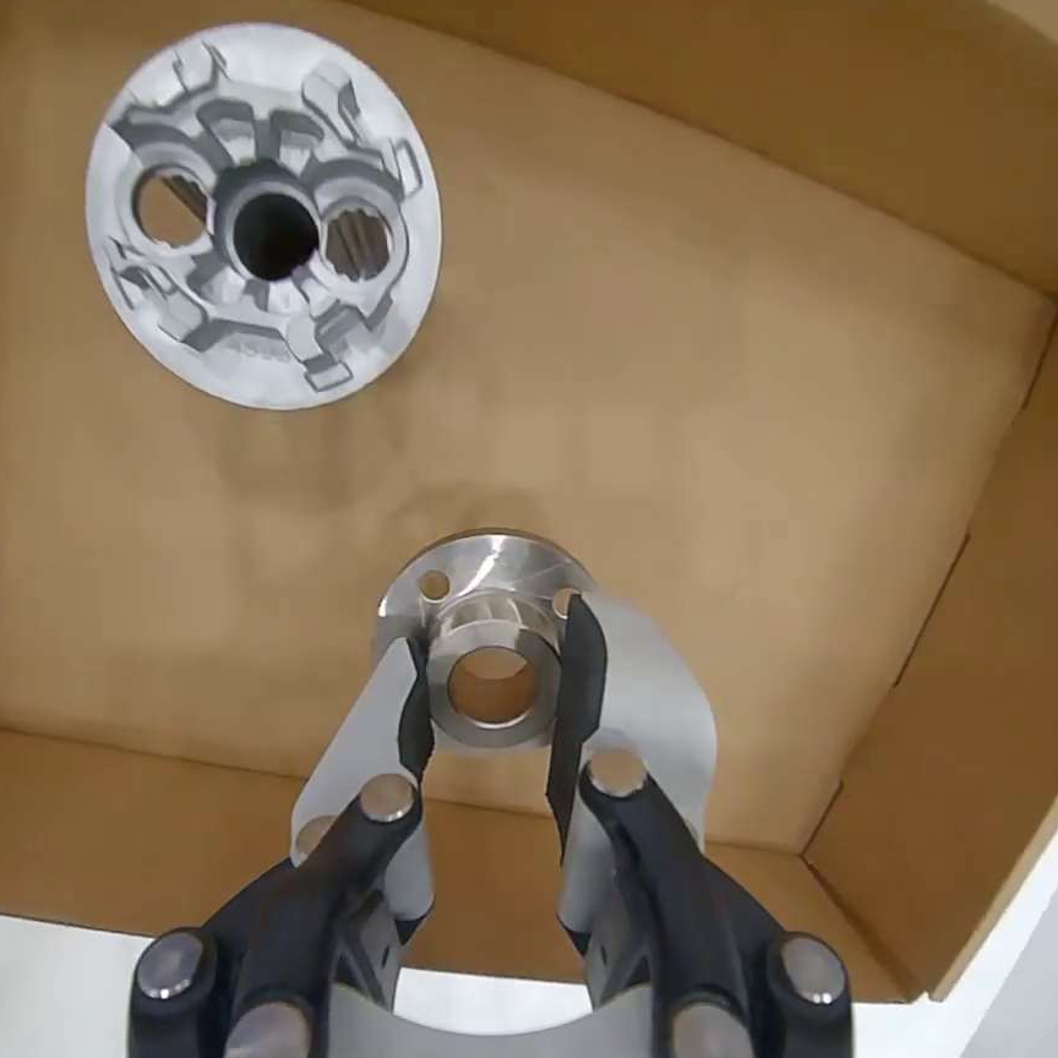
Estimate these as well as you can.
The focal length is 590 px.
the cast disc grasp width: 0.060 m
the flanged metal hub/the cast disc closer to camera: The cast disc
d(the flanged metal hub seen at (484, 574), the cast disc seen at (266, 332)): 0.063 m
